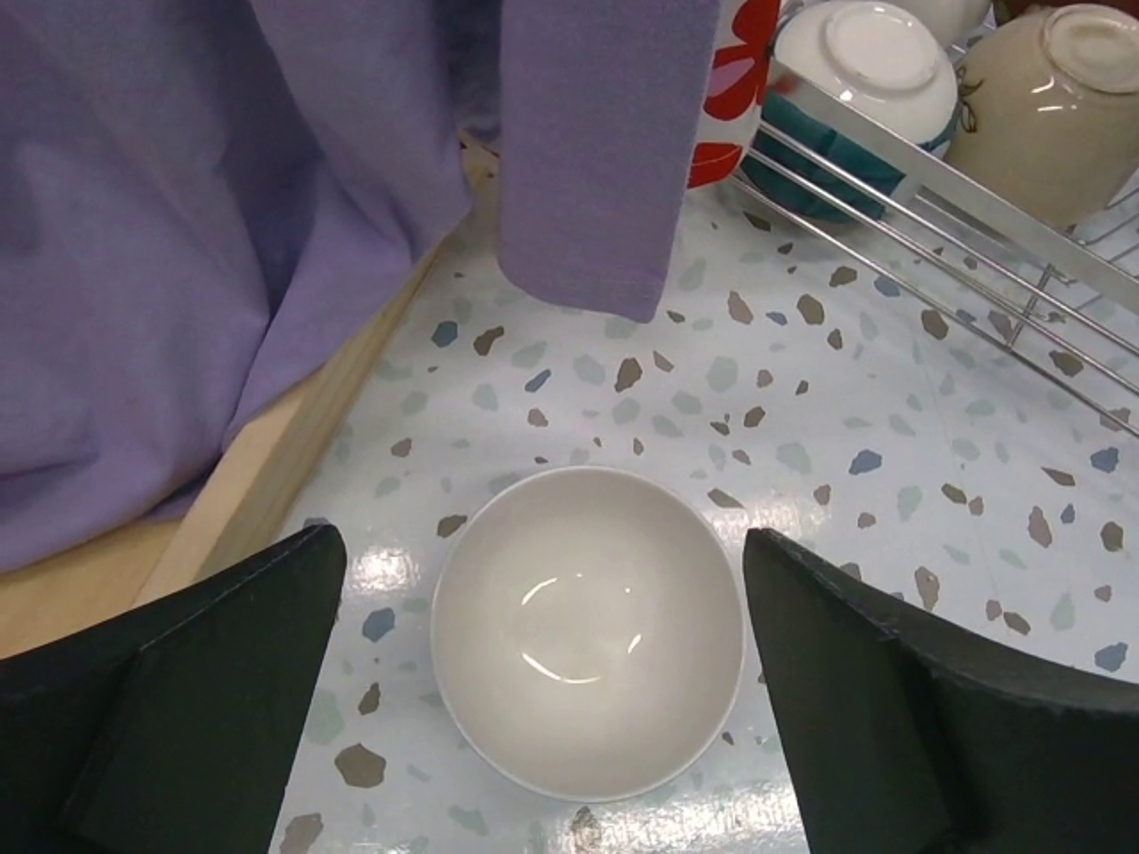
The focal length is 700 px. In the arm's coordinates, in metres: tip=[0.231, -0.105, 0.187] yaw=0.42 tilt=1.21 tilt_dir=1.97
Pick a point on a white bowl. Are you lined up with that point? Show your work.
White bowl: pixel (588, 612)
Spot straight below the gripper: (529, 627)
Offset right in the image ≈ 0.026 m
Offset up in the image ≈ 0.007 m
Image right, in the arm's axes = (cos(yaw), sin(yaw)) = (cos(0.42), sin(0.42)) = (0.913, 0.408)
Image up, in the arm's axes = (-sin(yaw), cos(yaw)) = (-0.408, 0.913)
Move = offset right · image right + offset up · image up = 0.026 · (0.913, 0.408) + 0.007 · (-0.408, 0.913) = (0.021, 0.017) m
New position = tip + move = (0.231, -0.105) + (0.021, 0.017) = (0.252, -0.088) m
Distance to move = √(0.021² + 0.017²) = 0.027 m
Lined up (within 0.02 m)? 0.027 ≥ 0.02, so no
